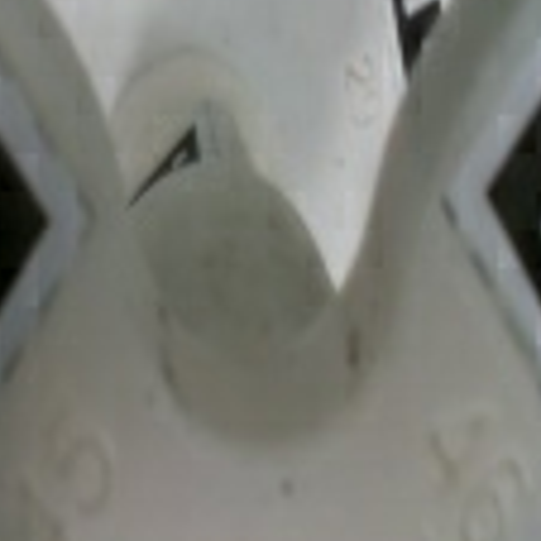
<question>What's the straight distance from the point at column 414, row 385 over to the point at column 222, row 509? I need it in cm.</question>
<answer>1.8 centimeters</answer>
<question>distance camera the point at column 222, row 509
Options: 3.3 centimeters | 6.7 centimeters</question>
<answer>6.7 centimeters</answer>
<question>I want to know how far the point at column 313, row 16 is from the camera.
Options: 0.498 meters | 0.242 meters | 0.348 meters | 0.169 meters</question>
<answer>0.169 meters</answer>
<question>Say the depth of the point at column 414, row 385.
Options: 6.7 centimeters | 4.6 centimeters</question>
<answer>6.7 centimeters</answer>
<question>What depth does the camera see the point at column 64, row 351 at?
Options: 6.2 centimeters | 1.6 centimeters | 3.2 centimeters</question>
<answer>6.2 centimeters</answer>
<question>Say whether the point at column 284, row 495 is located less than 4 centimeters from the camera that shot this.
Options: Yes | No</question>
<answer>No</answer>
